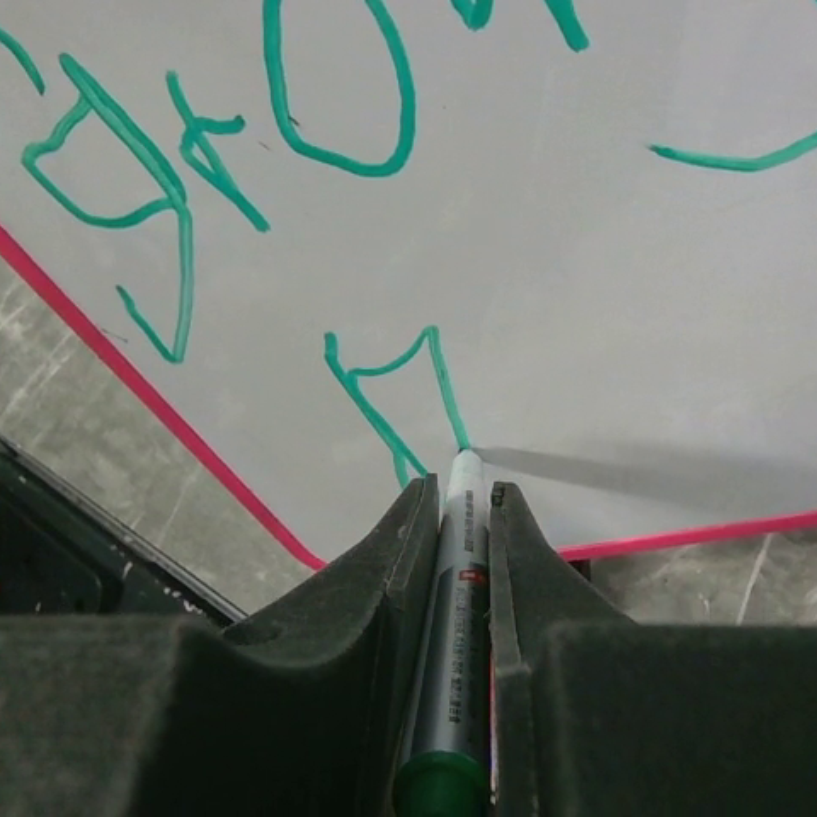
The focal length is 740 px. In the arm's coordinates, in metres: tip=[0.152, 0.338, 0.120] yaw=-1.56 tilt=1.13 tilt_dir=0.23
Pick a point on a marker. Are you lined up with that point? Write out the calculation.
Marker: at (438, 787)
Going straight down, the gripper lands at: (576, 518)
Offset right in the picture: about 0.029 m, ignoring height (the point only appears left of the landing spot because of the viewpoint)
Offset up in the picture: about -0.036 m
Picture right, in the arm's axes = (cos(yaw), sin(yaw)) = (cos(-1.56), sin(-1.56)) = (0.011, -1.000)
Picture up, in the arm's axes = (-sin(yaw), cos(yaw)) = (1.000, 0.011)
Move = offset right * picture right + offset up * picture up = 0.029 * (0.011, -1.000) + (-0.036) * (1.000, 0.011) = (-0.036, -0.029) m
Goal = tip + move = (0.152, 0.338) + (-0.036, -0.029) = (0.116, 0.309) m
Length of the move = sqrt((-0.036)^2 + (-0.029)^2) = 0.046 m
Lined up (within 0.02 m)? 0.046 >= 0.02, so no
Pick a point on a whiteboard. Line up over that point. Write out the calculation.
Whiteboard: at (780, 242)
Going straight down, the gripper lands at: (576, 518)
Offset right in the picture: about 0.063 m
Offset up in the picture: about 0.049 m
Picture right, in the arm's axes = (cos(yaw), sin(yaw)) = (cos(-1.56), sin(-1.56)) = (0.011, -1.000)
Picture up, in the arm's axes = (-sin(yaw), cos(yaw)) = (1.000, 0.011)
Move = offset right * picture right + offset up * picture up = 0.063 * (0.011, -1.000) + 0.049 * (1.000, 0.011) = (0.050, -0.062) m
Goal = tip + move = (0.152, 0.338) + (0.050, -0.062) = (0.202, 0.276) m
Length of the move = sqrt(0.050^2 + (-0.062)^2) = 0.080 m
Already lined up (within 0.02 m)? 0.080 >= 0.02, so no
